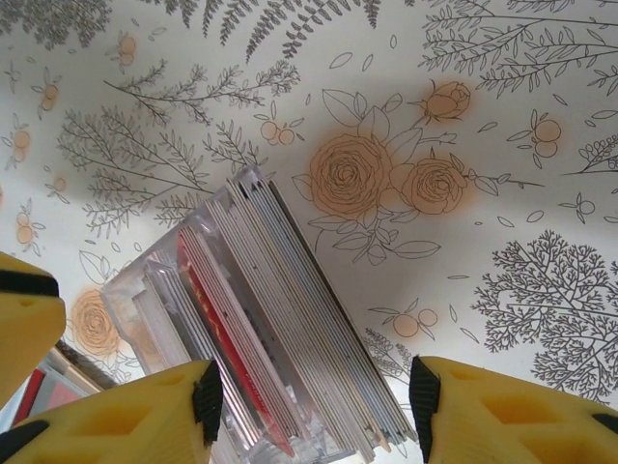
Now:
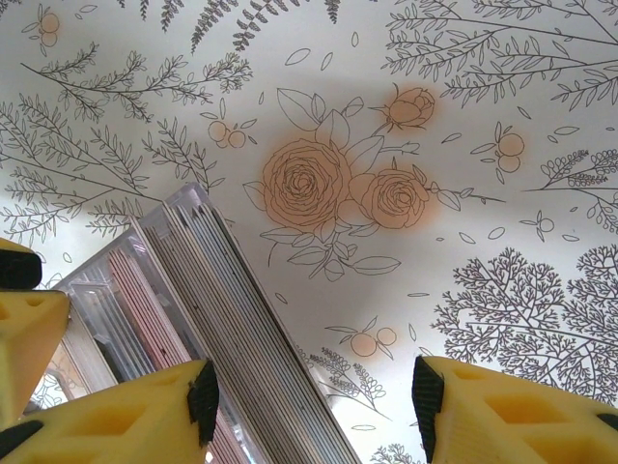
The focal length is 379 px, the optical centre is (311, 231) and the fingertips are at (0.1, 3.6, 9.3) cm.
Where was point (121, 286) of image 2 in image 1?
[190, 258]
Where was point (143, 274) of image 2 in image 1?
[208, 247]
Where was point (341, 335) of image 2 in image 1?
[384, 317]
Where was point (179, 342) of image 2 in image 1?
[238, 306]
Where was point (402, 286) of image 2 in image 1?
[442, 269]
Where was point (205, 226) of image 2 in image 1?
[263, 198]
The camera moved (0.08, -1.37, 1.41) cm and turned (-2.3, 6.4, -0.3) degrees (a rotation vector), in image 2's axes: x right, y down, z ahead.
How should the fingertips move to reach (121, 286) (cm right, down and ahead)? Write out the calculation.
In image 1: (190, 258)
Lens distortion: small
Corrected for the turn = (190, 258) rotated by (2.3, -6.4, 0.3) degrees = (142, 243)
Shift in y = 243 - 286 = -43 px
Pixels from centre = 243 - 231 = 12 px
Depth = (focal length · move down - pixels from centre · move ahead) / shift = (379 · (-1.37) - 12 · 1.41) / (-43) = (-519.23 - 16.92) / (-43) = -536.15 / (-43) = 12.5 cm
Right of the camera = (x - centre x) · depth / focal length = (121 - 311) · 12.5 / 379 = -6.3 cm
Down from the camera = (y - centre y) · depth / focal length = (286 - 231) · 12.5 / 379 = 1.8 cm
From the fingertips = (right, down, depth) - fingertips = (-6.3, 1.8, 12.5) - (0.1, 3.6, 9.3) = (-6.4, -1.8, 3.2) cm
Is that point where the fingertips would close? no
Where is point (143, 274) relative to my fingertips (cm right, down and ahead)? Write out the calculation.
In image 1: (208, 247)
Lens distortion: small
Corrected for the turn = (208, 247) rotated by (2.3, -6.4, 0.3) degrees = (161, 231)
Shift in y = 231 - 274 = -43 px
Pixels from centre = 231 - 231 = 0 px
Depth = (focal length · move down - pixels from centre · move ahead) / shift = (379 · (-1.37) - 0 · 1.41) / (-43) = (-519.23 - 0) / (-43) = -519.23 / (-43) = 12.1 cm
Right of the camera = (x - centre x) · depth / focal length = (143 - 311) · 12.1 / 379 = -5.4 cm
Down from the camera = (y - centre y) · depth / focal length = (274 - 231) · 12.1 / 379 = 1.4 cm
From the fingertips = (right, down, depth) - fingertips = (-5.4, 1.4, 12.1) - (0.1, 3.6, 9.3) = (-5.5, -2.2, 2.8) cm
Is that point where the fingertips would close? no
